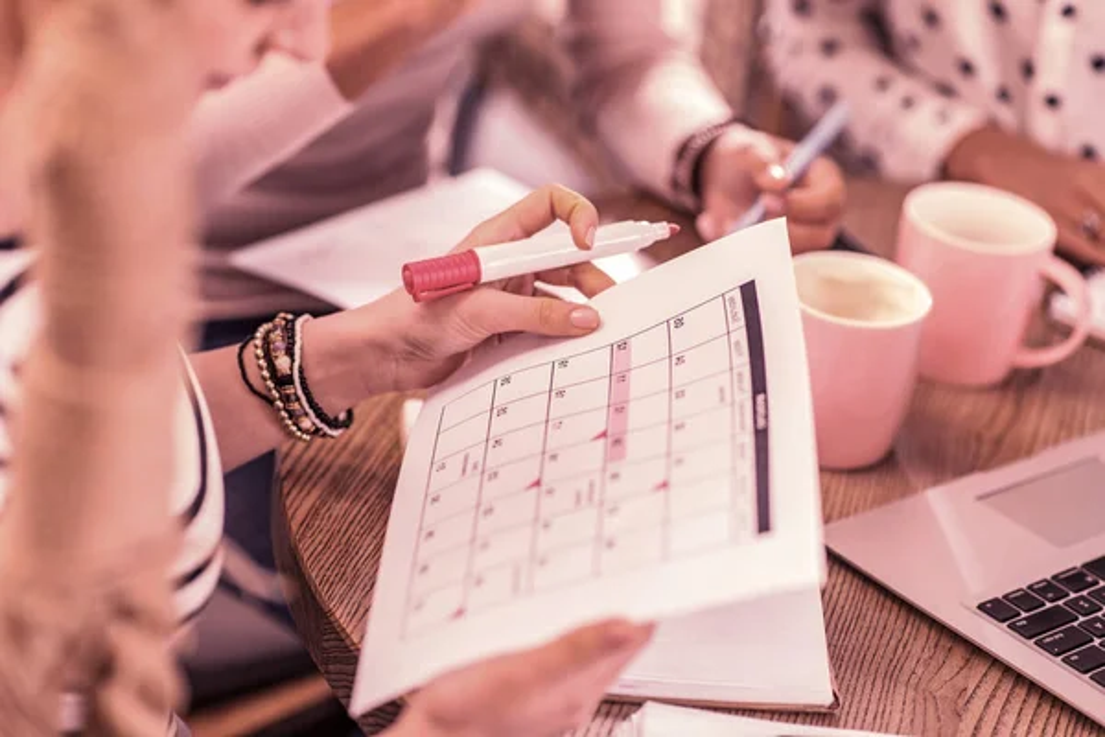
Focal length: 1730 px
the pen at (525, 258) overall length:
13.3 cm
the pen at (525, 258) width across:
1.4 cm
estimated depth of the calendar page:
72.9 cm
the pink mug at (859, 350) real-world length:
10.6 cm
